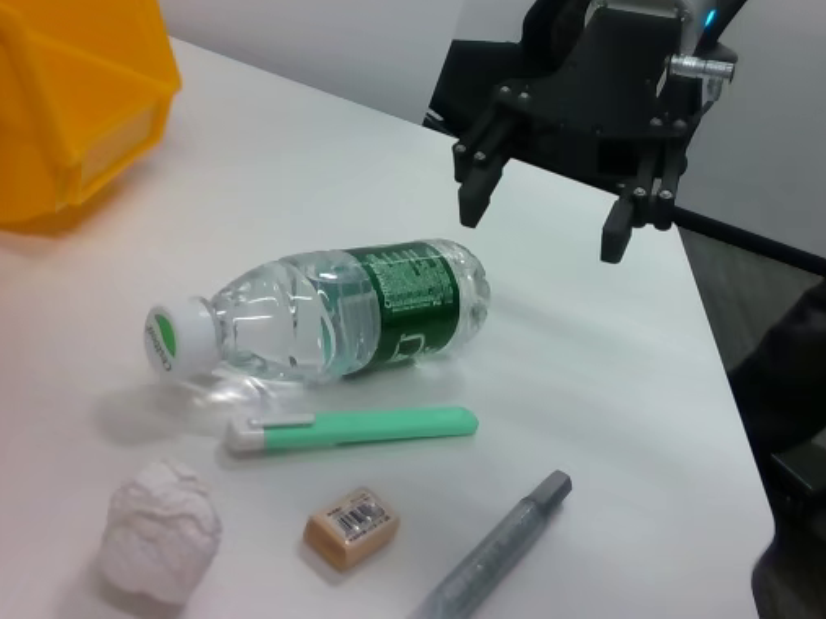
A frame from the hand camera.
width check, the bottle cap vs 1 cm: is it wider
Yes
Can the hand, opened 4 cm, get around the small tan eraser?
Yes
The bottle cap — depth? Measure in centimetres. A rough figure will do. Number only.
40
Longest visible extent of the small tan eraser? Measure in centimetres. A rough figure will do. Number only.
3
